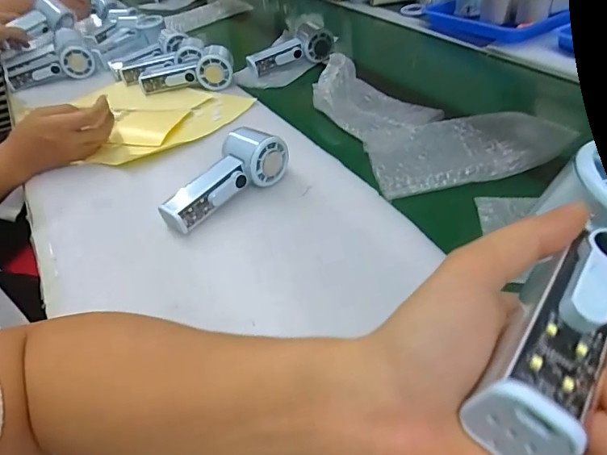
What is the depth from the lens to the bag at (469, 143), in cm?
58.7
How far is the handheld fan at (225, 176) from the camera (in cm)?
50.8
